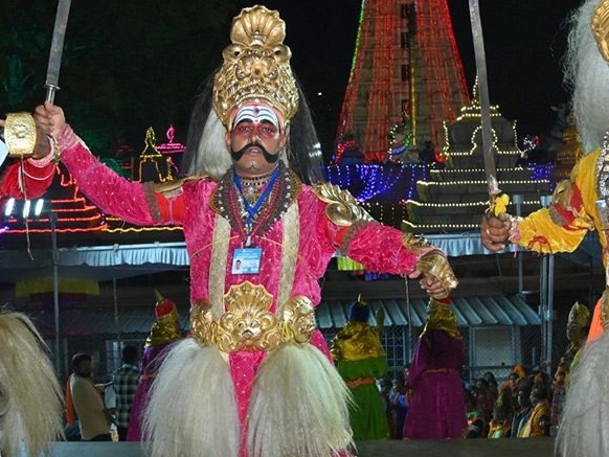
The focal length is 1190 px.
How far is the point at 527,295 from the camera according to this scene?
19064 millimetres

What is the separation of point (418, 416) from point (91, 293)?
8603 millimetres

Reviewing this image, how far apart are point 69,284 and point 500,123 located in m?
19.4

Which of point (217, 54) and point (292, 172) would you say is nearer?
point (292, 172)

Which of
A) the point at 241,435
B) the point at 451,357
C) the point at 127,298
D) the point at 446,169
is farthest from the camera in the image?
the point at 446,169

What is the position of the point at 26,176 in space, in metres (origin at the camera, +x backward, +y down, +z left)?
(-4.07, -0.18, 0.96)

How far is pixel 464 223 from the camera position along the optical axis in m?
30.7

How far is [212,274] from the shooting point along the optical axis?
405cm

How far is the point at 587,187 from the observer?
394cm

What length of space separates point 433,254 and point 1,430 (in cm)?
163

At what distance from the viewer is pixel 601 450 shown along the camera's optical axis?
3.63 metres

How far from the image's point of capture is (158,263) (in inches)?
693

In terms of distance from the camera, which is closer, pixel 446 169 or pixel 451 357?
pixel 451 357

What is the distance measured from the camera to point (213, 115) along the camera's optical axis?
430 cm

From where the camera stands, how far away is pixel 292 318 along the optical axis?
4001 millimetres

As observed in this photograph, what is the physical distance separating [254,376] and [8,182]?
3.57ft

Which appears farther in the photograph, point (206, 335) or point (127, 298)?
point (127, 298)

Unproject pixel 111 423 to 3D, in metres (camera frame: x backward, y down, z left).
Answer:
(-10.62, 1.74, 1.73)

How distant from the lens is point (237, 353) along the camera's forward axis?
3986mm

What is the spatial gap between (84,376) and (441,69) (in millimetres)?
50895

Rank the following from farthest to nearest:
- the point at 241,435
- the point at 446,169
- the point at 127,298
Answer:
the point at 446,169 → the point at 127,298 → the point at 241,435

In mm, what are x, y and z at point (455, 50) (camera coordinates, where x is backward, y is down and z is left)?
(-60084, -8891, -7534)

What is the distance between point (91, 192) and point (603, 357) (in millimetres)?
1812
